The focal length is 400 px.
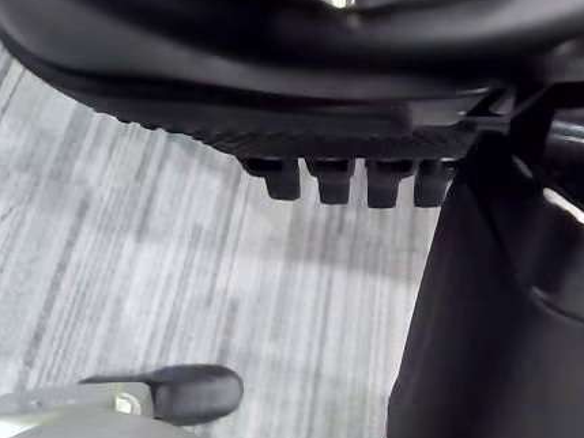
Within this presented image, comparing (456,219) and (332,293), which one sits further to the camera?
(332,293)

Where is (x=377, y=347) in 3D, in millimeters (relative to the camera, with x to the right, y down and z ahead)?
(132, 203, 609)

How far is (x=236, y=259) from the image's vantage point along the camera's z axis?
60.4 centimetres

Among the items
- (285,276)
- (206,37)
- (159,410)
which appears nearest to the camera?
(206,37)

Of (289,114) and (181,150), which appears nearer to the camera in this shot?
(289,114)

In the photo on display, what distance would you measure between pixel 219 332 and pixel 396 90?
56.3cm

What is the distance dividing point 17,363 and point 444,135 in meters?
0.610

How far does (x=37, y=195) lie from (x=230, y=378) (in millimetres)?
345

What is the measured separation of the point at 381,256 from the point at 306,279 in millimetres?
132

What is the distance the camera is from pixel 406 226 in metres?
0.671

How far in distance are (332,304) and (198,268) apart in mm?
200

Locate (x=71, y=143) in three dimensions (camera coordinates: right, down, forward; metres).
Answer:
(-0.292, -0.100, 0.611)

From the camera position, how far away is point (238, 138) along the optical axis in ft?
0.259

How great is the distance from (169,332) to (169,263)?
0.303 ft

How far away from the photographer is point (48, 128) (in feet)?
2.006

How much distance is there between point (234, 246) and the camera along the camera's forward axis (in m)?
0.608

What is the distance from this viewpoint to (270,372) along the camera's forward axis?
57.3 centimetres

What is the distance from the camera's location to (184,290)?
582 millimetres

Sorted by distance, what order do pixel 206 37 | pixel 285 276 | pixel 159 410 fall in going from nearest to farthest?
pixel 206 37, pixel 159 410, pixel 285 276

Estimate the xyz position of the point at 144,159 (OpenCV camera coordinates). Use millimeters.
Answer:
(-203, -81, 619)

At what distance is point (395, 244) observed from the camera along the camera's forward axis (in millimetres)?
658

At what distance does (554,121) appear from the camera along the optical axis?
0.049 m

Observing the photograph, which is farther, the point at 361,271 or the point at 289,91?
the point at 361,271
